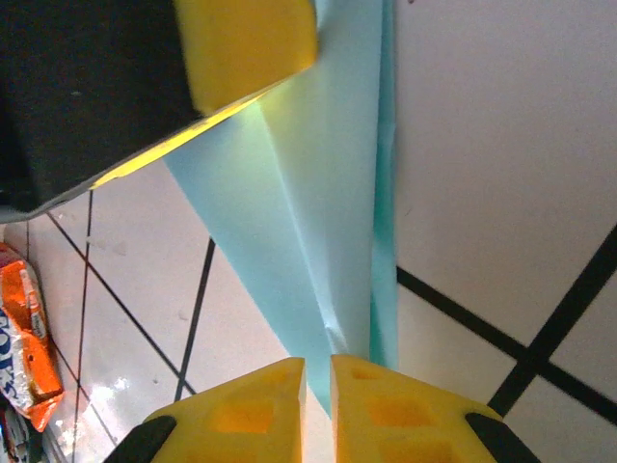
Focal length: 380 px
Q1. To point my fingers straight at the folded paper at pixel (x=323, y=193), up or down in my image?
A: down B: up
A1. B: up

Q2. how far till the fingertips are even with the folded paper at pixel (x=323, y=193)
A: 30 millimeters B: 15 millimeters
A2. A: 30 millimeters

